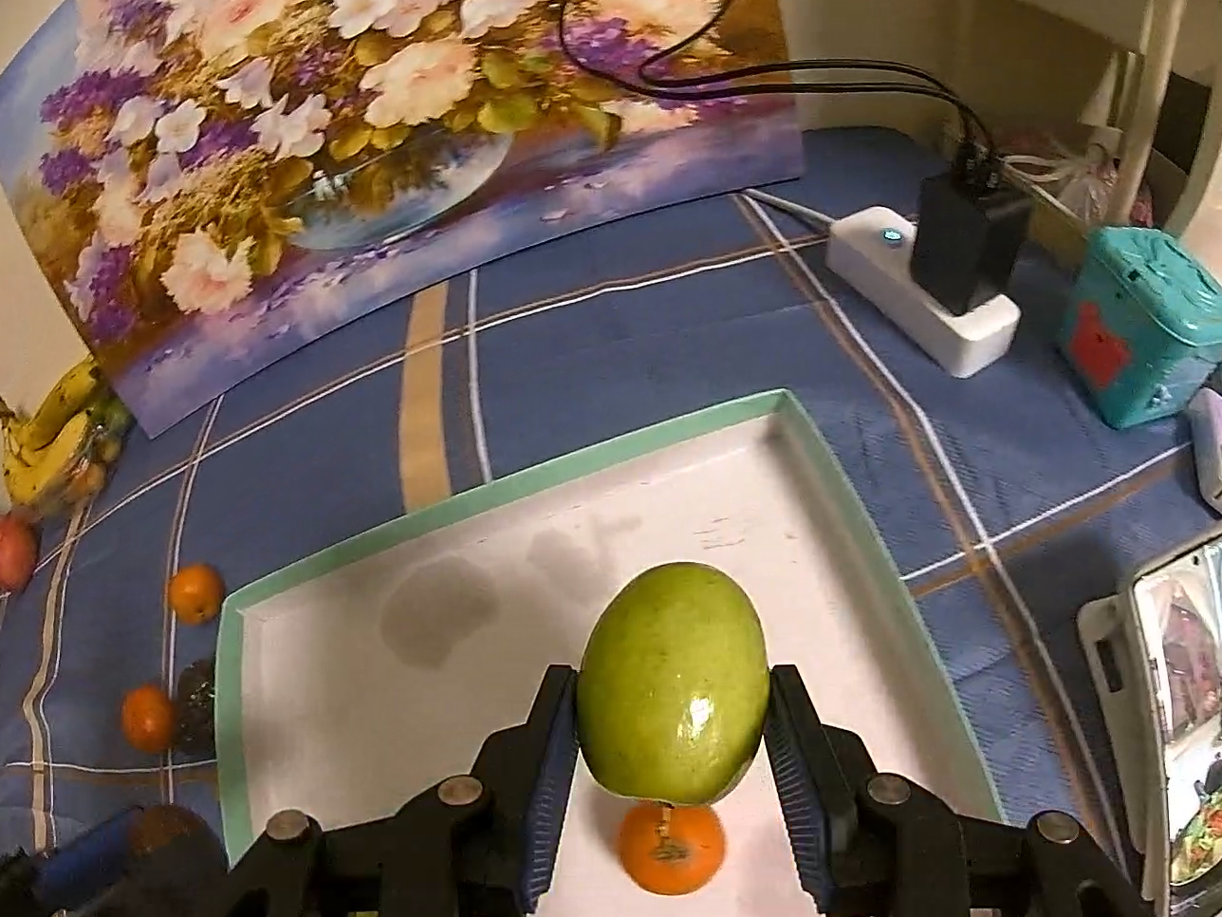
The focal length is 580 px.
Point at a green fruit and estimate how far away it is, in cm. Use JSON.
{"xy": [671, 700], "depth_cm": 9.7}
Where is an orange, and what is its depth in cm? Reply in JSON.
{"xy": [671, 850], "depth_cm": 15.7}
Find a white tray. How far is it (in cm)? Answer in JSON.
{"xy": [371, 665], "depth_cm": 23.1}
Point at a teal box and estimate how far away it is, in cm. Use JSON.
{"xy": [1140, 335], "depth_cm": 19.2}
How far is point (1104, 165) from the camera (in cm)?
30.5
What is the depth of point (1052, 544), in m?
0.213
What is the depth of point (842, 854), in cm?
6.9
